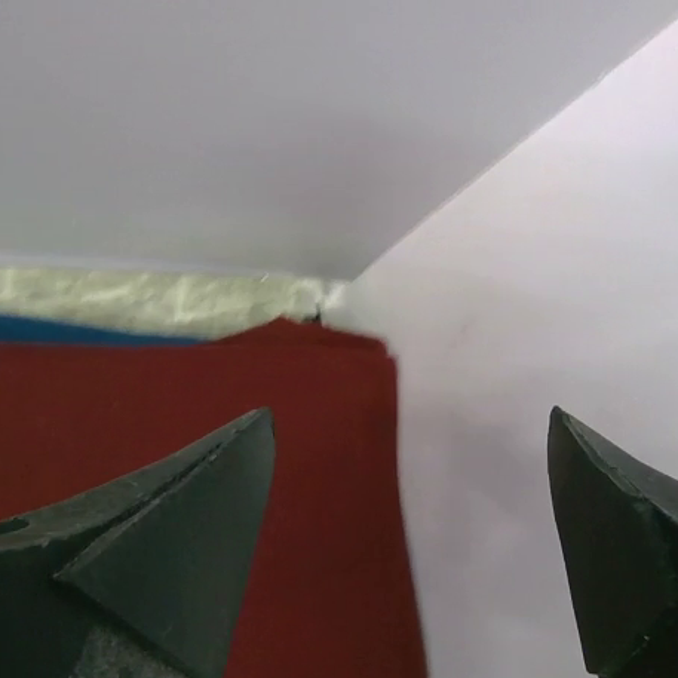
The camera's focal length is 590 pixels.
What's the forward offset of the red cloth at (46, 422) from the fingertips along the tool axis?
about 5.0 centimetres

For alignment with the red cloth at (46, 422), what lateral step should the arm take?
left: 15.5 centimetres

